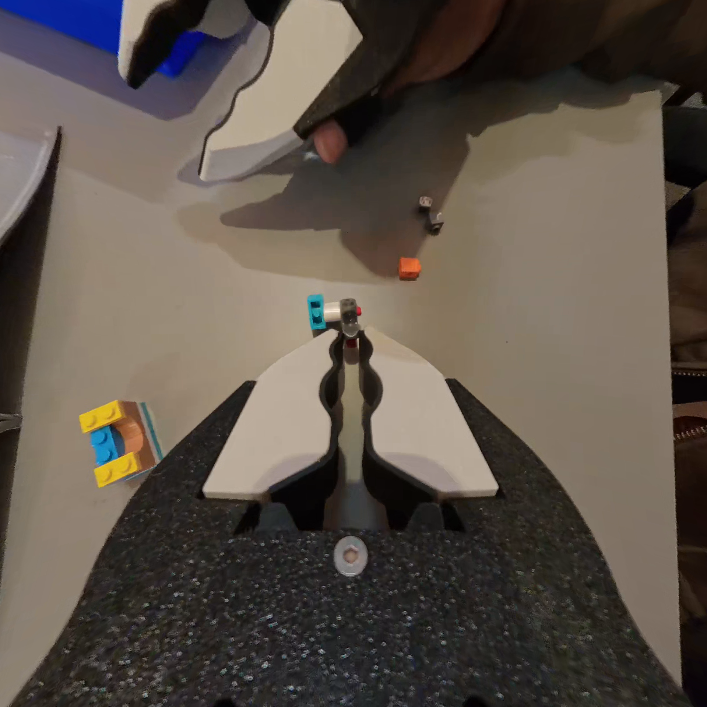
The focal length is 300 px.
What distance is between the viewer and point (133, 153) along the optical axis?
0.589 feet

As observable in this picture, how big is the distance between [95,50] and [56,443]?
0.818 feet

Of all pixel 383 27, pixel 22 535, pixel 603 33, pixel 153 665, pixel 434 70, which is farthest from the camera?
pixel 603 33

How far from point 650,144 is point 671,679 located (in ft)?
0.94

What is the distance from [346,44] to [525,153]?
14.1cm

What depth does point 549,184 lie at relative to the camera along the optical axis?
188mm

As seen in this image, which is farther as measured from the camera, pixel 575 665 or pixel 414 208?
pixel 414 208

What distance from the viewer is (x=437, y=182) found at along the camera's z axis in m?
0.18

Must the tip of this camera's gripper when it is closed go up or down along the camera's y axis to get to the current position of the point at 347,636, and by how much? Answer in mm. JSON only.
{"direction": "down", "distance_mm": 49}

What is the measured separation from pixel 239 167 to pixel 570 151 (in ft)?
0.68

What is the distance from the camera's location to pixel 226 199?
0.577 ft

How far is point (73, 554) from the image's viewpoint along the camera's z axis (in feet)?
0.43

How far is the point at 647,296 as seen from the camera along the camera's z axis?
174mm

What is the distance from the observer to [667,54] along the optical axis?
0.20 m

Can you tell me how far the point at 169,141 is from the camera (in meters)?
0.18

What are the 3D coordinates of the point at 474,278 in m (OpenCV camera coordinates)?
(0.070, -0.043, 0.172)

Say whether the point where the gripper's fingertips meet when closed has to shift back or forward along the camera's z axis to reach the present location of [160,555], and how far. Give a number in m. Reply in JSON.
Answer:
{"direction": "back", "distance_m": 0.091}

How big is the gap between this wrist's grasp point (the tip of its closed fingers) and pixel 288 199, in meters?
0.10

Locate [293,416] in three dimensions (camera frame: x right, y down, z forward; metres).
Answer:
(-0.017, 0.017, 0.082)

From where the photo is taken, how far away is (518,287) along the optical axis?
0.563ft

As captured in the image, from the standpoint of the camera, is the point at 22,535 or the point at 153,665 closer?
the point at 153,665

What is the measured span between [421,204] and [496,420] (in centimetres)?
14.0

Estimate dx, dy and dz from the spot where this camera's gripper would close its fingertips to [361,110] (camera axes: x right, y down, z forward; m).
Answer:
(0.006, -0.133, 0.030)

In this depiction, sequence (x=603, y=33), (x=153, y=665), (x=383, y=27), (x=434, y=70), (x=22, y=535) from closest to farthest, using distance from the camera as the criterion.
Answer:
(x=153, y=665), (x=383, y=27), (x=22, y=535), (x=434, y=70), (x=603, y=33)

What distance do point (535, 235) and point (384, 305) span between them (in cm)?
10.4

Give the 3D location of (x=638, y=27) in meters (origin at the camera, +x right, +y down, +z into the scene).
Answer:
(0.173, -0.197, 0.179)

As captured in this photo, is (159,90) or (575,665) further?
(159,90)
